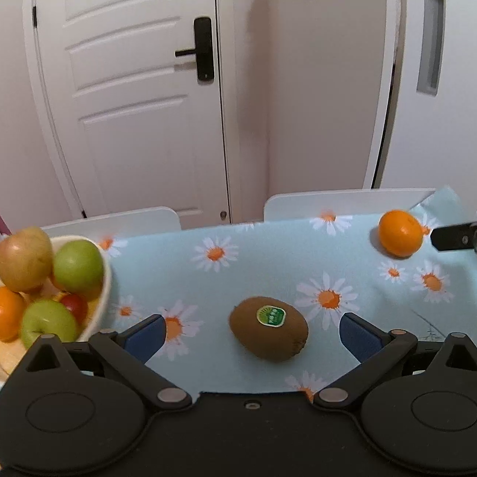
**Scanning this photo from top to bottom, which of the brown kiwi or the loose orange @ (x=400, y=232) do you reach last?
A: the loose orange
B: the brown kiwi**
B

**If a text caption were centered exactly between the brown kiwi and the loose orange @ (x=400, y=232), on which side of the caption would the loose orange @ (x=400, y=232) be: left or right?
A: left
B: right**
B

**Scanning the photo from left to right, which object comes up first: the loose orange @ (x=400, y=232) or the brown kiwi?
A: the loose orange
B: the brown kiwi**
B

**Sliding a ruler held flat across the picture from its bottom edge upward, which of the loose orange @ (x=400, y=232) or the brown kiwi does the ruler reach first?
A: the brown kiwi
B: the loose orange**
A

